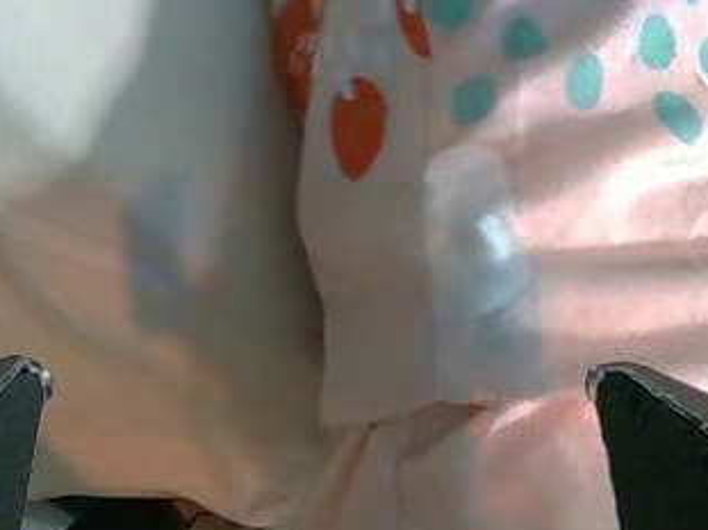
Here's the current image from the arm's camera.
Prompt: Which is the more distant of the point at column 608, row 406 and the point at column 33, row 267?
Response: The point at column 33, row 267.

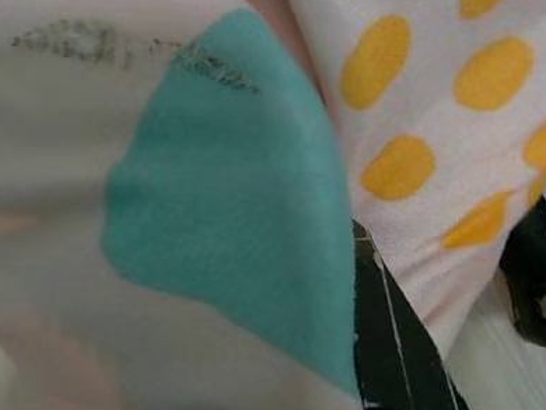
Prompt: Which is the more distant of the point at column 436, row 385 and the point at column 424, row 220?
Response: The point at column 424, row 220.

